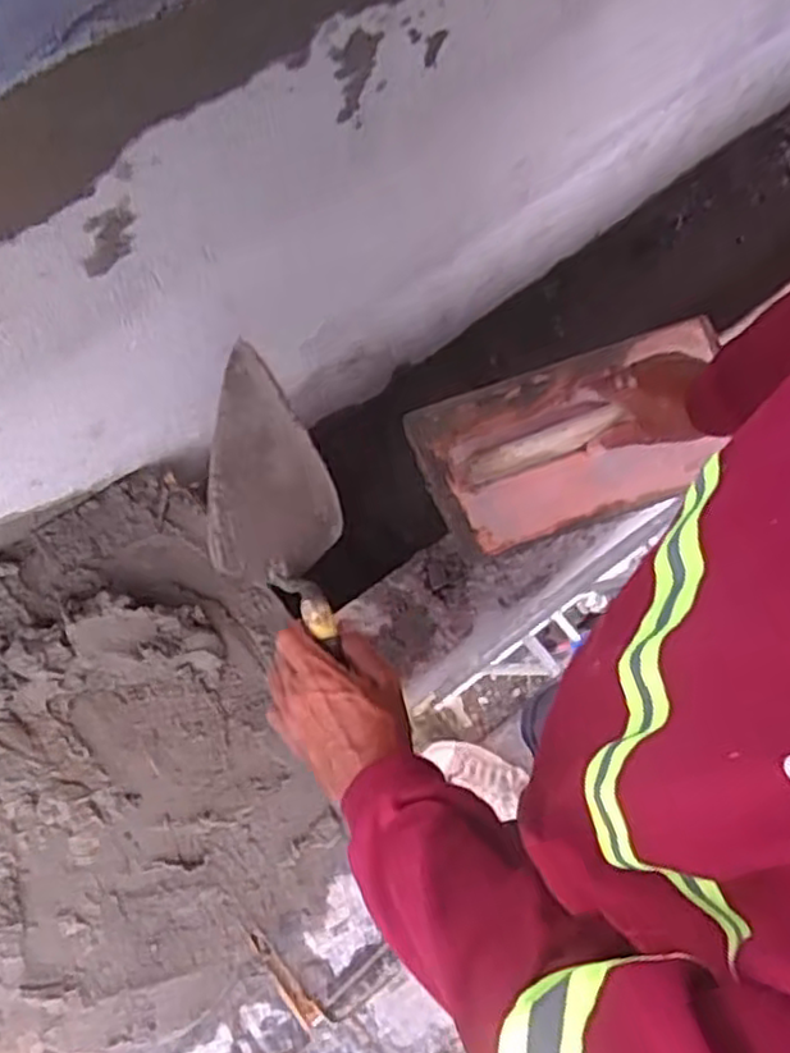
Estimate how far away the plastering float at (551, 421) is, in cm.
79.5
